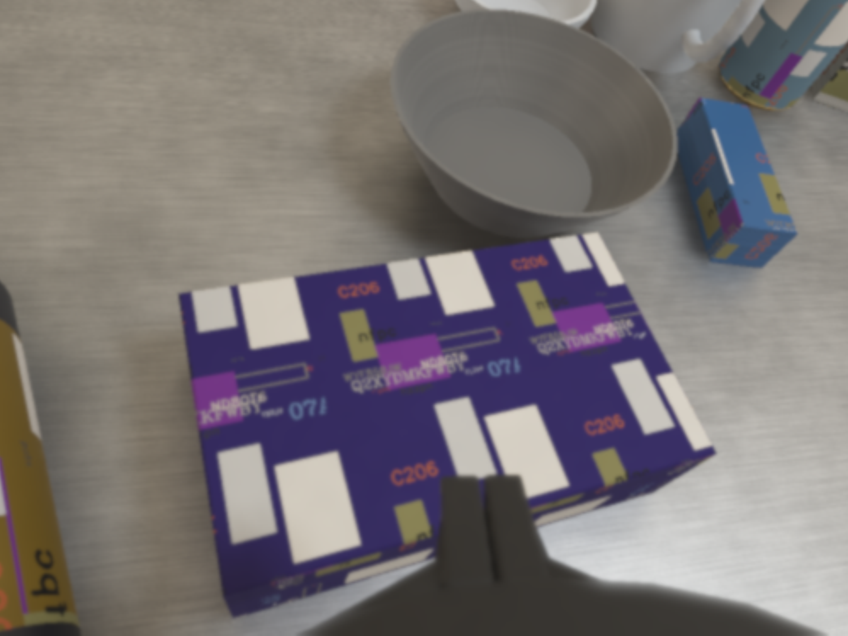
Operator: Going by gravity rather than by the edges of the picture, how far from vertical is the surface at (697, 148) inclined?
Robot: 0 degrees
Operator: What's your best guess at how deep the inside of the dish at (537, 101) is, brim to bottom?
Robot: 1.6 inches
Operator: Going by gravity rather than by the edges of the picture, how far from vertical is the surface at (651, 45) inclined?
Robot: 5 degrees
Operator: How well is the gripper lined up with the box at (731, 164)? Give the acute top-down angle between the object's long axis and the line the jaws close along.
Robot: 89 degrees
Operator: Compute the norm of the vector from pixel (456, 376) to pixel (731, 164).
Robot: 7.9 inches
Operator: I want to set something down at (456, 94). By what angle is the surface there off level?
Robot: 59 degrees
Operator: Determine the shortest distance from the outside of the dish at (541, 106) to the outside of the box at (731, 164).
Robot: 1.5 inches
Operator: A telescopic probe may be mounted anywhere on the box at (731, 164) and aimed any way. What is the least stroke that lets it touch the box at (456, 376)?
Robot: 3.4 inches
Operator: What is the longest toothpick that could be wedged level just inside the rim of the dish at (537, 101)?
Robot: 5.0 inches
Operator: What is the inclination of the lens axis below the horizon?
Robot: 57 degrees
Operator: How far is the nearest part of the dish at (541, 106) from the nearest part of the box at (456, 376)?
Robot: 0.3 inches
